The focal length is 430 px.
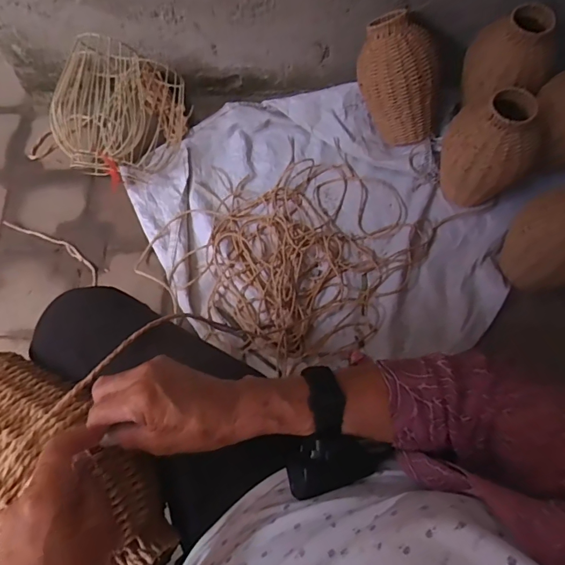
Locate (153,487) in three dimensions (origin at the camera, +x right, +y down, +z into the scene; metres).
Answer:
(-0.116, 0.185, 0.388)

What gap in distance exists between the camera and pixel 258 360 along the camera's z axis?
0.89 m

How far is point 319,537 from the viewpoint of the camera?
0.28 metres

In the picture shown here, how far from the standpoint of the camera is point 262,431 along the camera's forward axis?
0.34 metres

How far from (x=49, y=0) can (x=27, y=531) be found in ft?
3.37

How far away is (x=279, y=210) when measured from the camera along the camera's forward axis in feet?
3.39

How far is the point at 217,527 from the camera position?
1.165 feet

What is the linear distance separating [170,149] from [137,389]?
912mm

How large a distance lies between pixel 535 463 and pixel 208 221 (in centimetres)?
85.5

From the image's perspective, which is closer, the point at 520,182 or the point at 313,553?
the point at 313,553

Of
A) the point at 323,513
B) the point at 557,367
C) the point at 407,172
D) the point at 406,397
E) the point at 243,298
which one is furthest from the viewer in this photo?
the point at 557,367

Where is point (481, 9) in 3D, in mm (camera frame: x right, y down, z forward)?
(438, -601, 950)

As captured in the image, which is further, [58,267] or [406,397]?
[58,267]

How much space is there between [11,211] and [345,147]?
84.5 cm

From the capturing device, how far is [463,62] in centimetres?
103.5

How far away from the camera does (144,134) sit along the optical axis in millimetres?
1106

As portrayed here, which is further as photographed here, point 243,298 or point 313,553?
point 243,298

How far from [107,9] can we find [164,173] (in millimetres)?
357

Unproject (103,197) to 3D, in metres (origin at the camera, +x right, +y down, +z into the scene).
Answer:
(-0.440, -0.208, 1.064)

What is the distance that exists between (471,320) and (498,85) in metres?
0.52

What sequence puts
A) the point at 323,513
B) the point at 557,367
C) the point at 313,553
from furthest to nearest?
the point at 557,367, the point at 323,513, the point at 313,553

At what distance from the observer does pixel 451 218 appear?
1.04m

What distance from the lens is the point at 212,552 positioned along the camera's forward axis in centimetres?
33.2
